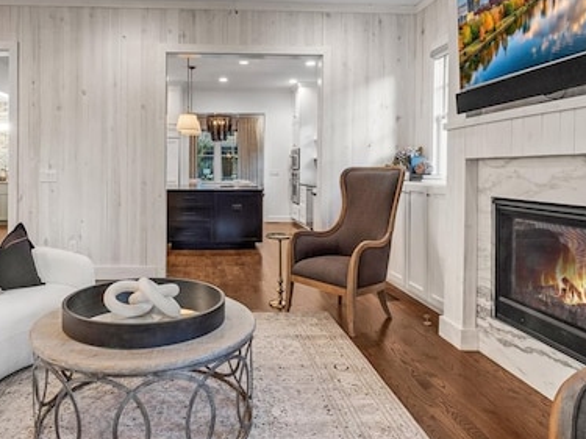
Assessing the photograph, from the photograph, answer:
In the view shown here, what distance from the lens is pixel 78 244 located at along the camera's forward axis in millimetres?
4555

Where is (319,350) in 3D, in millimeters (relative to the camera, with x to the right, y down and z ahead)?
(141, 802, 3049)

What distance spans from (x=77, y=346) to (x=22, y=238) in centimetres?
142

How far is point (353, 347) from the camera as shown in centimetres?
313

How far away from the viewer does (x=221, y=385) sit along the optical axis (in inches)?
97.7

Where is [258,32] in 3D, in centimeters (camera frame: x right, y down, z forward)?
(-36, -191, 463)

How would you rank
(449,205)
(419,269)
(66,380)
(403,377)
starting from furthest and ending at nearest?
(419,269) → (449,205) → (403,377) → (66,380)

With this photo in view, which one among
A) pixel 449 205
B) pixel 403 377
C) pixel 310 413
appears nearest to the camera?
pixel 310 413

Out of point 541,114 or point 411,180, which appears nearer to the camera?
point 541,114

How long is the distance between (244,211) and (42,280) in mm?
3918

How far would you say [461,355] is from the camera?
3165 mm

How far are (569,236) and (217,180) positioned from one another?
27.0 ft

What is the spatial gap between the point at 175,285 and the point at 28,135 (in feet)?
10.3

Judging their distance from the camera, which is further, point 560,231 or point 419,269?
point 419,269

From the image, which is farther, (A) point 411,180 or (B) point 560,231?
(A) point 411,180

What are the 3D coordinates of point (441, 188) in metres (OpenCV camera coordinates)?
(1.12, -0.26, 3.84)

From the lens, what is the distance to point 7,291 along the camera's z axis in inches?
103

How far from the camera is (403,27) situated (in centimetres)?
486

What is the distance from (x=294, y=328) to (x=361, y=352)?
1.72ft

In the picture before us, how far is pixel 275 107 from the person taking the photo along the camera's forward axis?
9860mm

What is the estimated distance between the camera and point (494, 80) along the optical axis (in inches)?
108

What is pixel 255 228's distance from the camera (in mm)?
6672

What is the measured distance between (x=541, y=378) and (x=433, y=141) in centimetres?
255
